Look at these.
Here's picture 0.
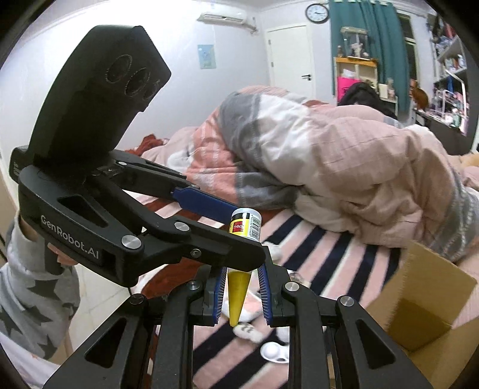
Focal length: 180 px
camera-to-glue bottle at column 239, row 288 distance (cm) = 10.8
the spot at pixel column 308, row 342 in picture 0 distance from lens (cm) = 4.6
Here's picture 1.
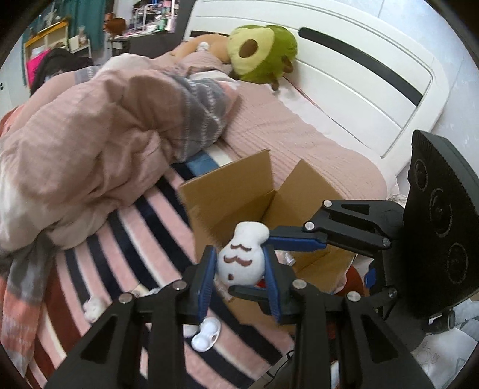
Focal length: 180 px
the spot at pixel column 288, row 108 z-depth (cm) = 53.7
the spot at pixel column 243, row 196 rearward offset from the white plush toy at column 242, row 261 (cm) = 14.9
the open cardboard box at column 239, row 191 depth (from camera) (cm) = 24.8
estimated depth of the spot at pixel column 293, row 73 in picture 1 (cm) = 58.7
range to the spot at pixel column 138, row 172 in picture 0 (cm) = 12.1
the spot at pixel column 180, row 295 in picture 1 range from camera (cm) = 7.2
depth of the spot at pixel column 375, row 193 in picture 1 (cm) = 36.1
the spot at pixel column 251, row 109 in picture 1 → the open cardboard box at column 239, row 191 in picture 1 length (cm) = 37.2
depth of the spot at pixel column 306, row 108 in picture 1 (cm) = 55.7
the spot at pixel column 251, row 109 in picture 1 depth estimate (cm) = 50.4
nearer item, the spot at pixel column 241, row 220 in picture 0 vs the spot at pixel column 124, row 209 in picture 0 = spot at pixel column 124, row 209 in picture 0
